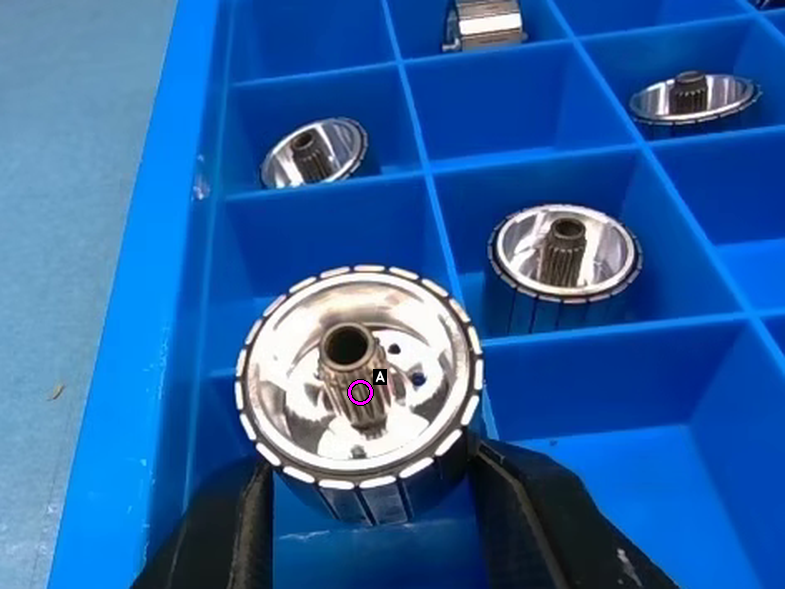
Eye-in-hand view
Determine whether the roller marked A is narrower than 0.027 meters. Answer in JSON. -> {"answer": false}
